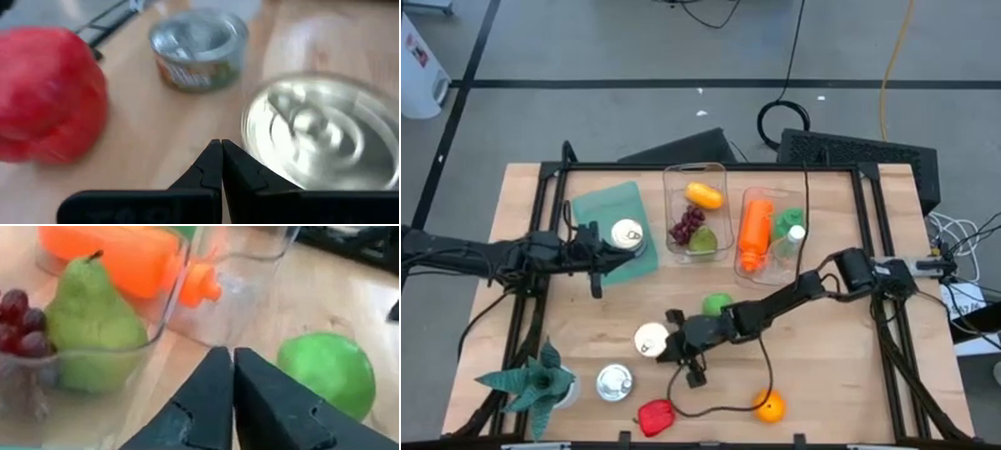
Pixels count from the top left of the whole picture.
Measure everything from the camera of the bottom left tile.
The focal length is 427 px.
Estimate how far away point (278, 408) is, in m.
0.07
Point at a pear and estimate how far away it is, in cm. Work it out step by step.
Position in the image: (91, 325)
Edges: (78, 258), (111, 389)
Size in pixels = √((111 - 78)² + (389 - 258)²) = 135 px
True size ≈ 9.7 cm
Distance from the camera = focal length × true size / size in pixels = 427 × 9.7 / 135 = 30.7 cm
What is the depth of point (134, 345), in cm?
30.1
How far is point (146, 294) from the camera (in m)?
0.41
